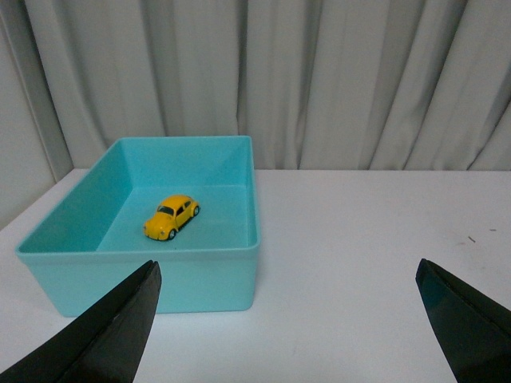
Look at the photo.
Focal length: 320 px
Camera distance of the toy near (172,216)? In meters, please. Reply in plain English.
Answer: The toy near (172,216) lies at roughly 0.475 m from the camera.
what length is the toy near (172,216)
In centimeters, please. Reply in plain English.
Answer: The estimated length of the toy near (172,216) is 9.0 cm.
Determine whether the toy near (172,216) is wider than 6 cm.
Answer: No
